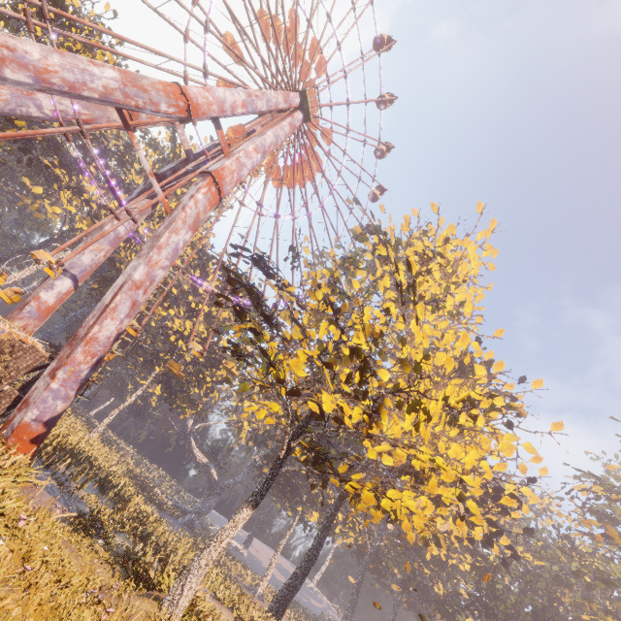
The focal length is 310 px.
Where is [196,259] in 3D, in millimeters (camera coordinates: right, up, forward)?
(-20081, 8972, 54688)

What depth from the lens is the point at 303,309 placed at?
11.1 meters

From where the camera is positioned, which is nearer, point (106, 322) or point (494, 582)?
point (106, 322)

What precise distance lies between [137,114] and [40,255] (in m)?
10.6

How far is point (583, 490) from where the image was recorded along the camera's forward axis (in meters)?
43.2

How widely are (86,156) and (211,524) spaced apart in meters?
69.9

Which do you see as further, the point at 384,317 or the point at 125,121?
the point at 125,121

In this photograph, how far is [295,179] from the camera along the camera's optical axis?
27.6m

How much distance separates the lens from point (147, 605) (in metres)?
9.16

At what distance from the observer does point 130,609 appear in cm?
807

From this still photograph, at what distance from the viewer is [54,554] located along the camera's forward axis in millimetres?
8773

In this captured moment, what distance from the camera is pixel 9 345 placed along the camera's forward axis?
13484 mm

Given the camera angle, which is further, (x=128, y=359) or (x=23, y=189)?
(x=23, y=189)

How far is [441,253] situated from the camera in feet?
47.1

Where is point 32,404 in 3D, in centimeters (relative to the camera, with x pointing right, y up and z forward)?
(-1130, -381, 1262)

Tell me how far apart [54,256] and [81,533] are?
46.7 meters

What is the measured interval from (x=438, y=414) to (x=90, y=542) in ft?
43.9

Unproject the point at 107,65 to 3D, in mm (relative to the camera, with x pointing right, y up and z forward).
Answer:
(-8301, 10005, 12680)

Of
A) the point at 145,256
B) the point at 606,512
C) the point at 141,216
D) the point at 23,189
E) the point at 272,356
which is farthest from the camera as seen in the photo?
the point at 23,189

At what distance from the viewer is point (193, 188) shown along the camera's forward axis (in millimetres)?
17797

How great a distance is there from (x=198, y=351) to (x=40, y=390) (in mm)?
10840

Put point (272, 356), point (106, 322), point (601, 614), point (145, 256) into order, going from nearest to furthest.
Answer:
1. point (272, 356)
2. point (106, 322)
3. point (145, 256)
4. point (601, 614)

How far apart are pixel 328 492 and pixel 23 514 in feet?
156
